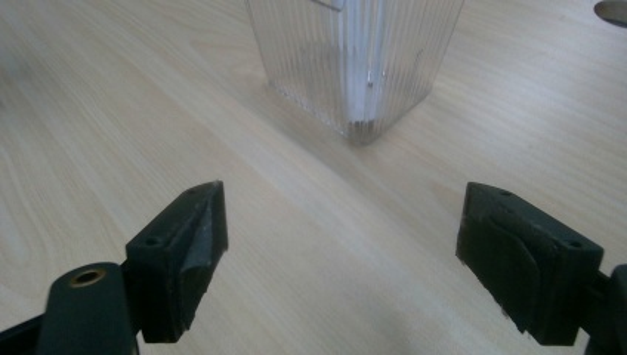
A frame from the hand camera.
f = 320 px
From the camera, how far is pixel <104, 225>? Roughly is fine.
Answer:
I'd say 19 centimetres.
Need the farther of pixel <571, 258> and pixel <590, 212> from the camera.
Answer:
Pixel <590, 212> is deeper.
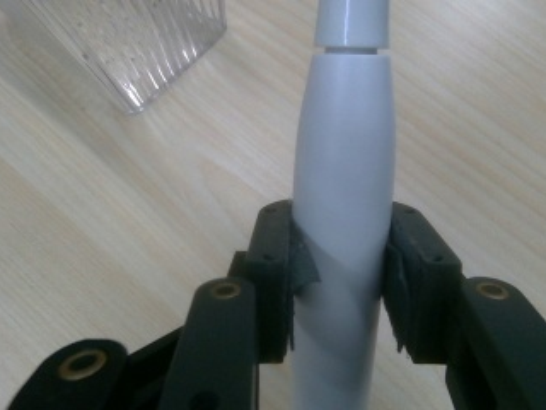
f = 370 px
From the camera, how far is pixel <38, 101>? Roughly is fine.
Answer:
I'd say 21 centimetres.
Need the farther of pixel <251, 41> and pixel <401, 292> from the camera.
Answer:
Pixel <251, 41> is deeper.
